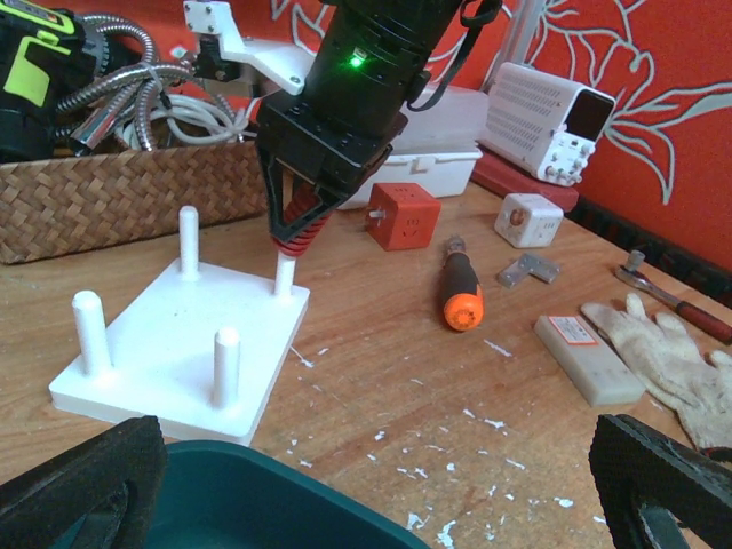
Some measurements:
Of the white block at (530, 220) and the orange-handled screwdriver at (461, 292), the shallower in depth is the orange-handled screwdriver.
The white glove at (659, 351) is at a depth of 43 cm.
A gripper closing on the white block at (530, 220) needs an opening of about 8 cm.
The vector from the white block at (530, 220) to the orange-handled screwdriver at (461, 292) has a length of 22 cm.
